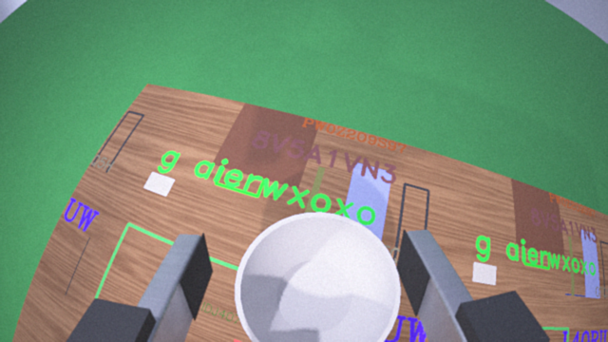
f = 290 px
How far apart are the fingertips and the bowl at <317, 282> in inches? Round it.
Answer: 3 inches
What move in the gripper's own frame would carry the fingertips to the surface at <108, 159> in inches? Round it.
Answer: 7 inches to the left, 0 inches up, 5 inches forward
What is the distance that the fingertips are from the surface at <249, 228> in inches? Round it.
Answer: 4 inches
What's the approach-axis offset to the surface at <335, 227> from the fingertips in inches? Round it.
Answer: 2 inches
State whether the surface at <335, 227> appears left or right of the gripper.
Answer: right
